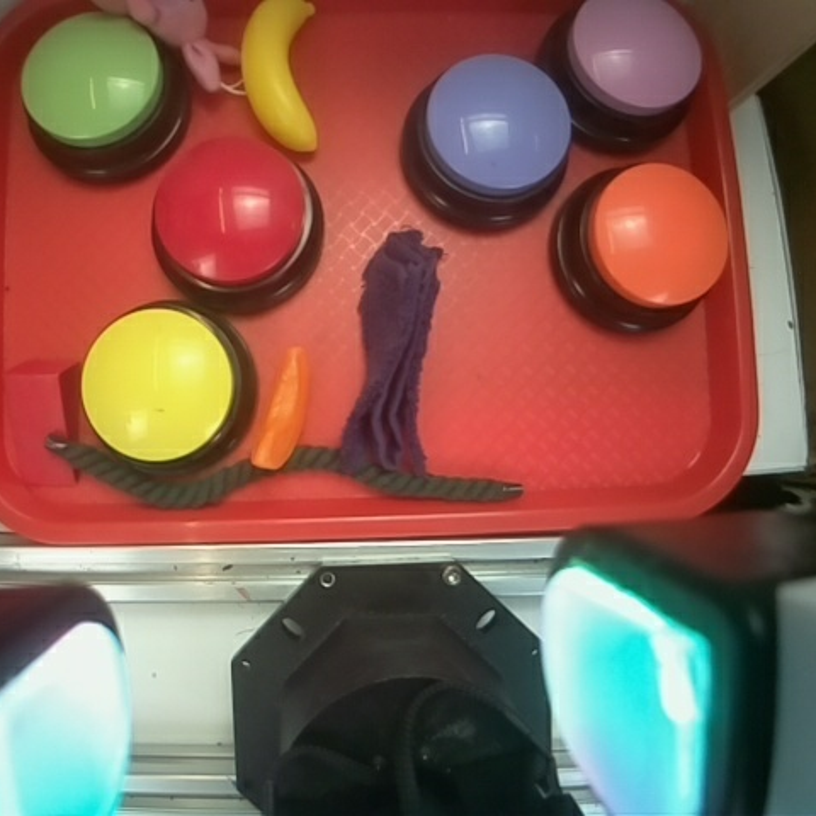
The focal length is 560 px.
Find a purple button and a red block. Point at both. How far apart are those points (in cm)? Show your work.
Purple button: at (492, 123), depth ≈ 26.1 cm
Red block: at (43, 402), depth ≈ 27.3 cm
Gap across the image ≈ 25.6 cm
Depth gap = 27.3 - 26.1 = 1.2 cm
Total distance = √(gap across the image² + depth gap²) = √(25.6² + 1.2²) = 25.6 cm
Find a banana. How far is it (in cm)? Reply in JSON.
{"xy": [276, 90], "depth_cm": 27.2}
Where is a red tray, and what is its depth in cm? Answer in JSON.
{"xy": [573, 391], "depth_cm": 28.7}
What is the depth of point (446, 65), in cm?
29.3
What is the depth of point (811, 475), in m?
0.284
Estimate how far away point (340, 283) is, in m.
0.288
